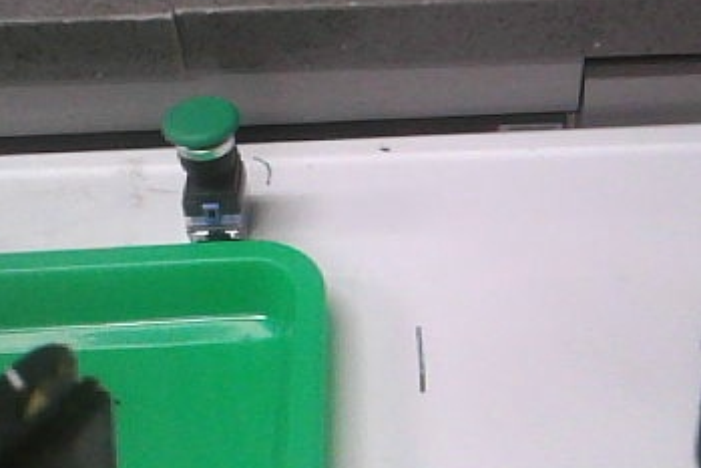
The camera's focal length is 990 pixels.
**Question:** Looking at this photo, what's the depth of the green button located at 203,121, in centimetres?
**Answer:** 48.7 centimetres

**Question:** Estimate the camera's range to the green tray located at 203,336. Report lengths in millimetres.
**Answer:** 473 millimetres

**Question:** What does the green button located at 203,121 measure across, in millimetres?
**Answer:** 36 millimetres

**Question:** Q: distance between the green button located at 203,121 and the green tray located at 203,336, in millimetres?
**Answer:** 104 millimetres

